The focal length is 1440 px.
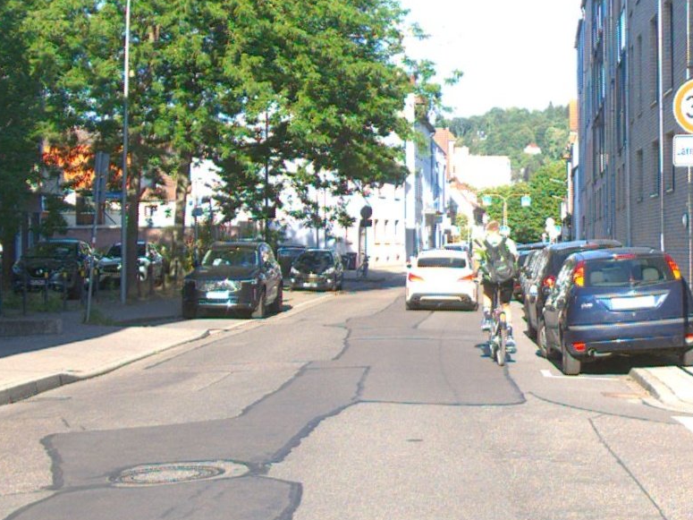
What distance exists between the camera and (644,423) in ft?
39.3

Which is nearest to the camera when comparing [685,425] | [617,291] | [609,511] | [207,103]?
[609,511]

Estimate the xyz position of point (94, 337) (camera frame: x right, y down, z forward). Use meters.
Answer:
(-4.22, 1.24, 24.70)

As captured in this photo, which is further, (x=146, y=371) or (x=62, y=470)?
(x=146, y=371)

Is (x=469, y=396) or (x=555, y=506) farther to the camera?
(x=469, y=396)

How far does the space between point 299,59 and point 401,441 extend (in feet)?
101

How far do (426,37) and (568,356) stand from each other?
102ft

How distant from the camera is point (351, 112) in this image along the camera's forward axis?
4915cm

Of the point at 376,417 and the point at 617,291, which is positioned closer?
the point at 376,417

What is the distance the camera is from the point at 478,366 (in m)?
18.0

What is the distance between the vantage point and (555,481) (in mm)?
8896

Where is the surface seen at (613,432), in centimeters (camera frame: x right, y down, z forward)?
(213, 131, 1139)

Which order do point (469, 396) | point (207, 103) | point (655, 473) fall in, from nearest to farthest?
point (655, 473) < point (469, 396) < point (207, 103)

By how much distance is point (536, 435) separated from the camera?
1115 cm

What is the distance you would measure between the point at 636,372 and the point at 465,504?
29.7 ft

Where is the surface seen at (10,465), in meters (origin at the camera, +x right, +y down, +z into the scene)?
(-2.24, 1.31, 9.92)

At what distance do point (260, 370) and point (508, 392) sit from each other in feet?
14.2

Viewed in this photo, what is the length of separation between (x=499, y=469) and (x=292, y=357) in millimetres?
10994

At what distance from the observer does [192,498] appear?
829 cm

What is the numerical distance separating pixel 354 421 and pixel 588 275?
5090 millimetres

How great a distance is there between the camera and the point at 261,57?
40.4 m

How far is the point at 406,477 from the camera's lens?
9.29m

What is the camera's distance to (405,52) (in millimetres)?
53327
